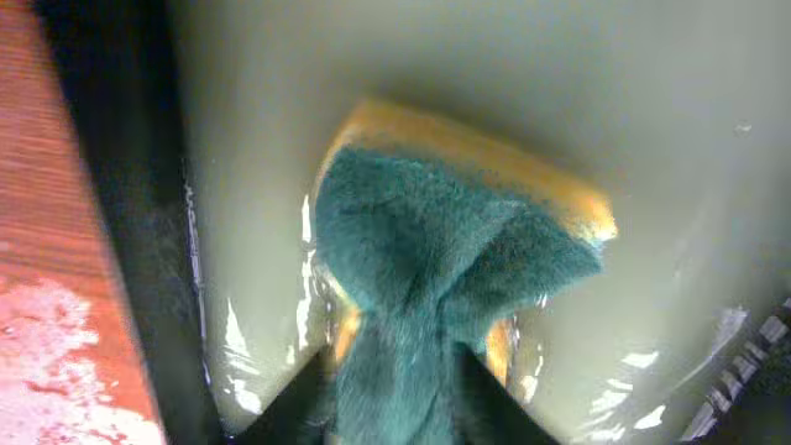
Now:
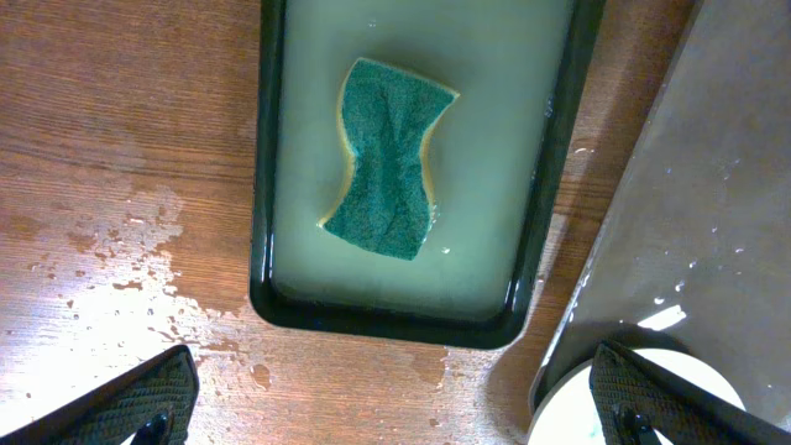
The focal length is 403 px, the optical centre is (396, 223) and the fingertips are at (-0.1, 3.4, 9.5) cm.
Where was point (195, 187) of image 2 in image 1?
[99, 286]
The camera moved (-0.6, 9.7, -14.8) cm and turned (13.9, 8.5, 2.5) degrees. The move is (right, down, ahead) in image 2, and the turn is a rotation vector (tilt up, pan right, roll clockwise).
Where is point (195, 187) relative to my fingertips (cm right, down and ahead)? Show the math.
Match in image 1: (99, 286)
Lens distortion: small
Corrected for the turn = (99, 286) rotated by (-13.9, -8.5, -2.5) degrees = (-31, 428)
Disparity in y = 428 - 187 = 241 px
Pixels from centre = 428 - 223 = 205 px
Depth = (focal length · move down - pixels from centre · move ahead) / disparity = (403 · 9.7 - 205 · (-14.8)) / 241 = (3909.1 - (-3034)) / 241 = 6943.1 / 241 = 28.8 cm
Right of the camera = (x - centre x) · depth / focal length = (195 - 396) · 28.8 / 403 = -14.4 cm
Down from the camera = (y - centre y) · depth / focal length = (187 - 223) · 28.8 / 403 = -2.6 cm
From the fingertips = (right, down, depth) - fingertips = (-14.4, -2.6, 28.8) - (-0.1, 3.4, 9.5) = (-14.3, -6.0, 19.3) cm
Between the fingers? no
